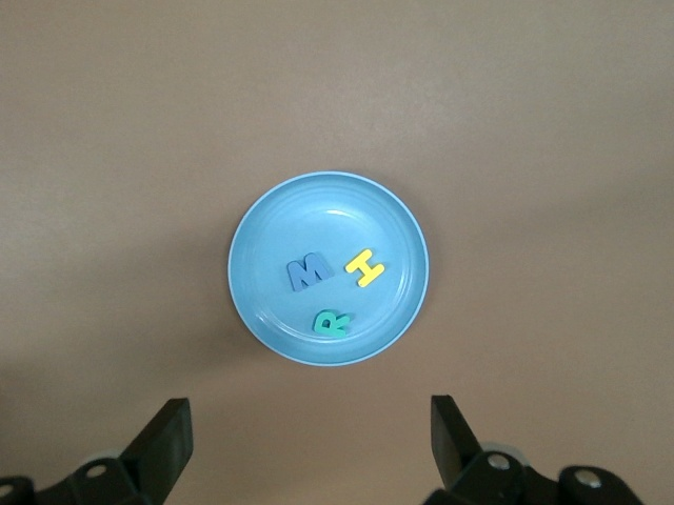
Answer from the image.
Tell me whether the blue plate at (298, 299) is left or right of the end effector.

left

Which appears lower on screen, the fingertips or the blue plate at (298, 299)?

the fingertips

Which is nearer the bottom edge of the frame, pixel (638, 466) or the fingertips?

pixel (638, 466)

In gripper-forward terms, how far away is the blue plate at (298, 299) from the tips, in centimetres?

25.9 centimetres

